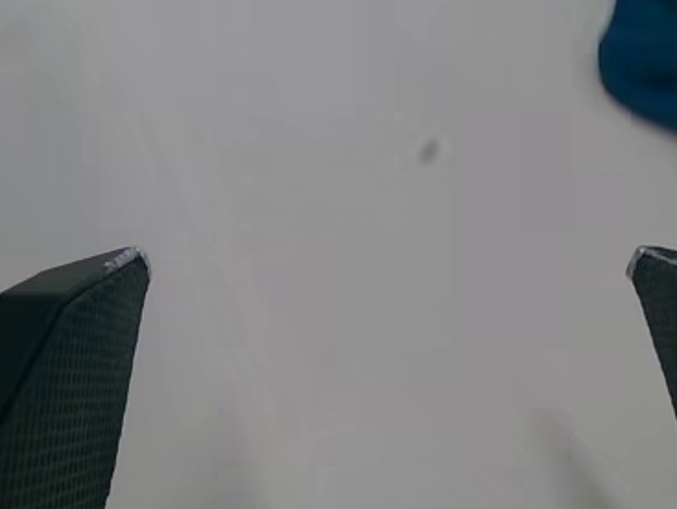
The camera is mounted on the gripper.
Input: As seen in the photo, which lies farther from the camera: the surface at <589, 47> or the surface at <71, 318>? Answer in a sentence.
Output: Depth comparison of the surface at <589, 47> and the surface at <71, 318>: the farther is the surface at <589, 47>.
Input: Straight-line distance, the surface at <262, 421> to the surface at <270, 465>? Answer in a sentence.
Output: The straight-line distance between the surface at <262, 421> and the surface at <270, 465> is 1.1 centimetres.
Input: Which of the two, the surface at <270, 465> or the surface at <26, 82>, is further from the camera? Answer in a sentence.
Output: Checking the surface at <270, 465> against the surface at <26, 82>, the farther from the camera turns out to be the surface at <26, 82>.
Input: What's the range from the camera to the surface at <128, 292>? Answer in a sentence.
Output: The distance between the lens and the surface at <128, 292> is 9.3 centimetres.
